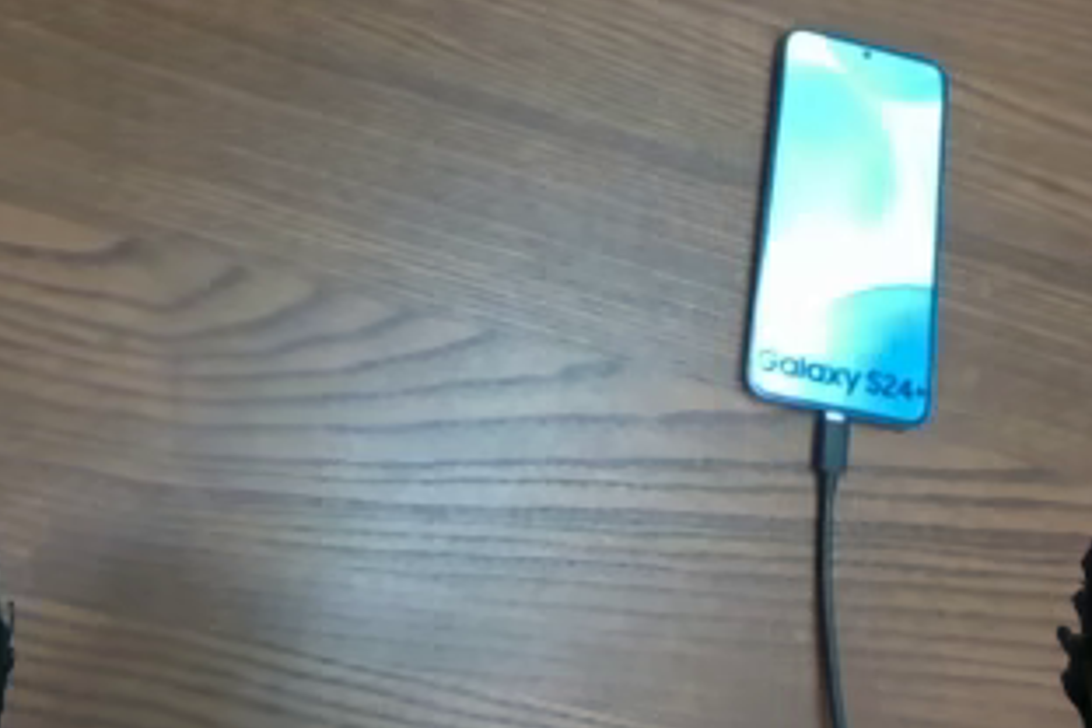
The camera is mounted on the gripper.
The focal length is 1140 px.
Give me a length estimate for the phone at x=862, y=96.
6.0 inches
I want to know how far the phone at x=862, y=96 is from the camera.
18.7 inches
